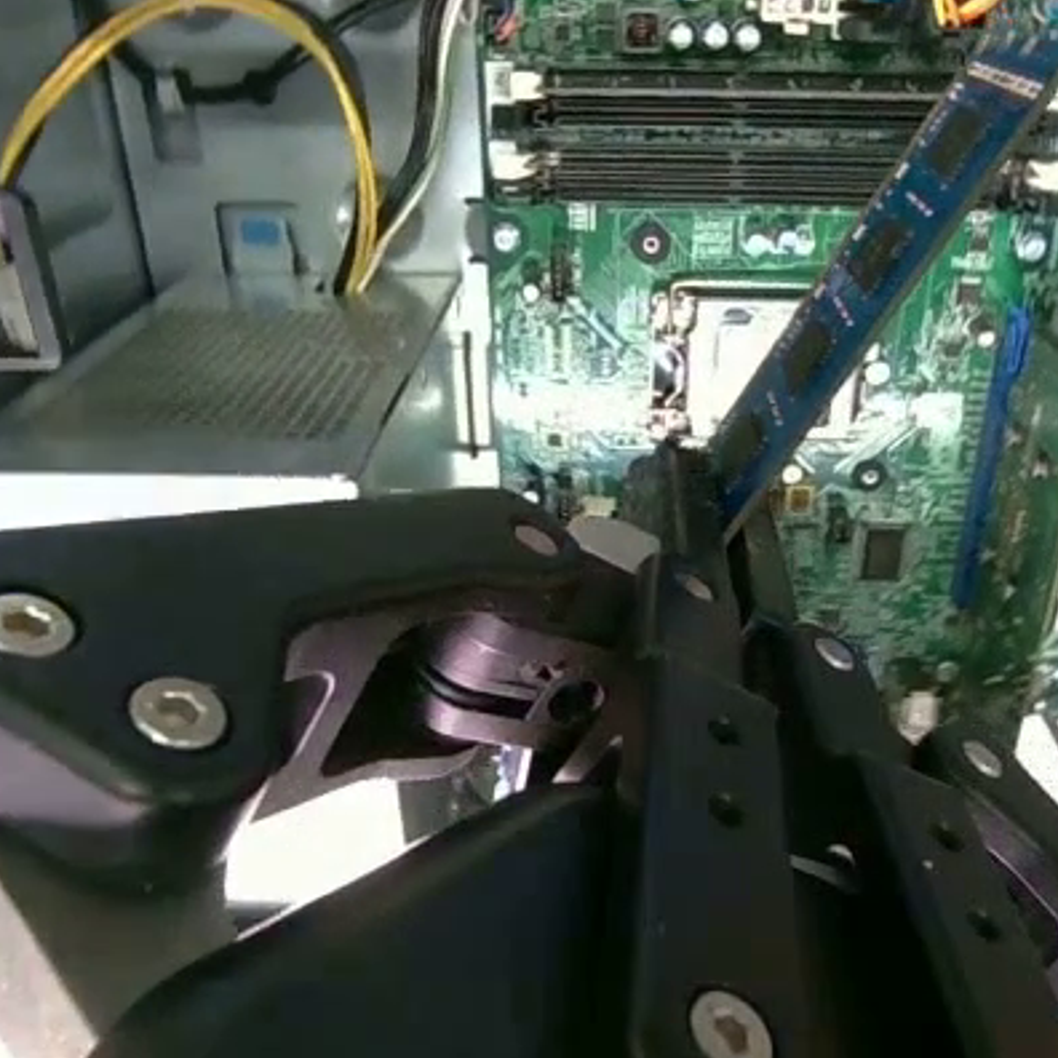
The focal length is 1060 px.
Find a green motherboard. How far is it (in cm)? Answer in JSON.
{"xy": [599, 356], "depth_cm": 33.4}
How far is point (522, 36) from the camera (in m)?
0.287
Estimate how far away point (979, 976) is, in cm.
8.0
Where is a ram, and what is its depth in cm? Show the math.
Location: (891, 236)
Opposite edges: (718, 477), (1042, 36)
Size in pixels = sqrt((1042 - 718)^2 + (477 - 36)^2) = 547 px
Real size: about 7.2 cm
Distance = focal length * real size / size in pixels = 1060 * 7.2 / 547 = 14.0 cm
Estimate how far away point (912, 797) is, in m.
0.101
